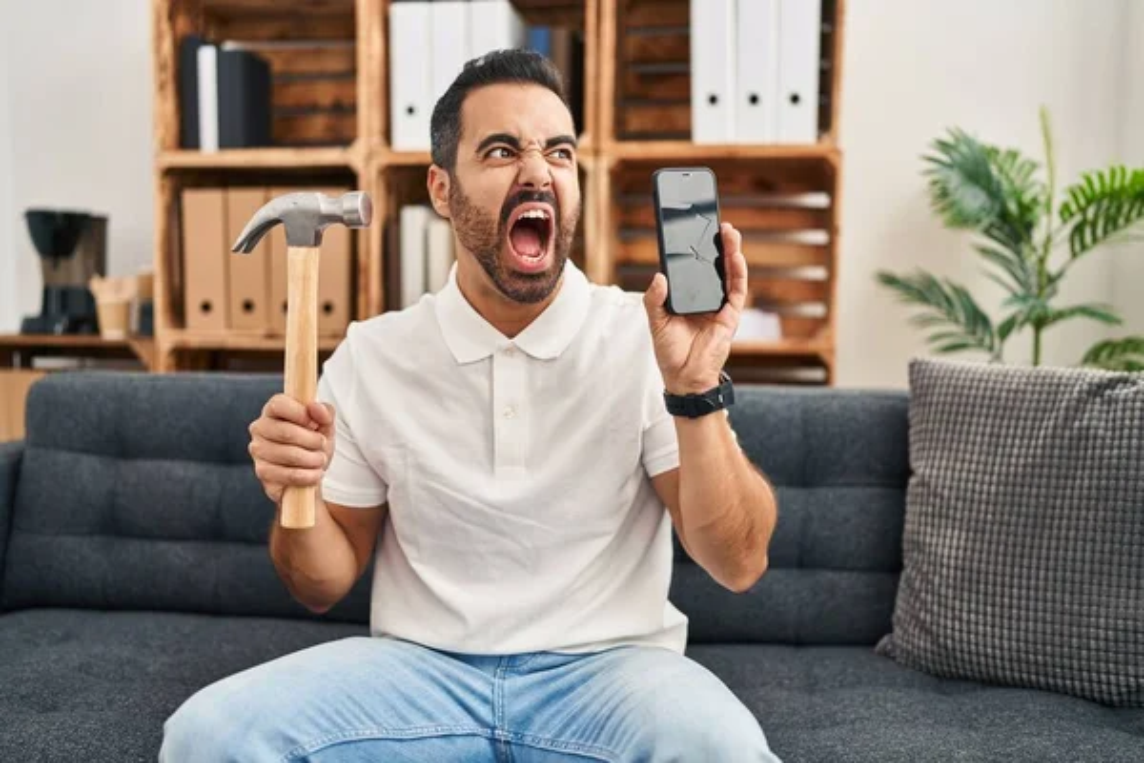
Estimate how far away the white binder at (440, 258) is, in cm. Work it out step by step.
Edges: (435, 214), (435, 292)
Actual size ≈ 19.3 cm
Apparent size = 292 - 214 = 78 px
Focal length ≈ 960 px
Distance from the camera = focal length * actual size / apparent size = 960 * 19.3 / 78 = 237.5 cm
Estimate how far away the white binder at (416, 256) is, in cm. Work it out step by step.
Edges: (415, 205), (415, 302)
Actual size ≈ 24.4 cm
Apparent size = 302 - 205 = 97 px
Distance from the camera = focal length * actual size / apparent size = 960 * 24.4 / 97 = 241.5 cm
